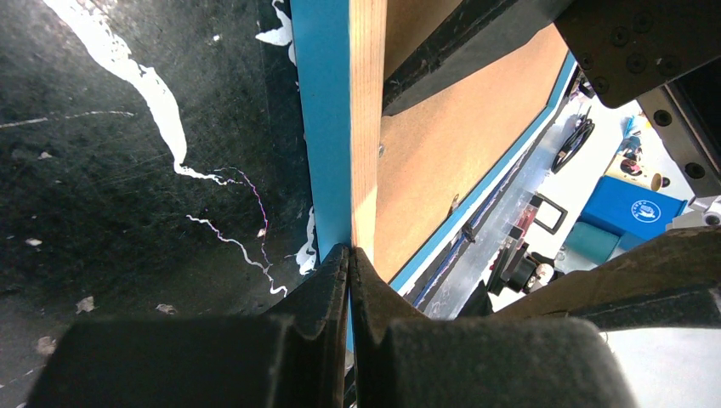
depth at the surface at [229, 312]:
13.5 centimeters
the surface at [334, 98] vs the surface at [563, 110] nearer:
the surface at [334, 98]
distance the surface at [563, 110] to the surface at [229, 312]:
60.5 centimeters
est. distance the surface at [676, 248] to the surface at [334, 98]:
10.4 centimeters
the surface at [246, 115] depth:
9.8 centimeters
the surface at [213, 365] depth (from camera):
3.1 centimeters
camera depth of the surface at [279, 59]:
9.7 centimeters
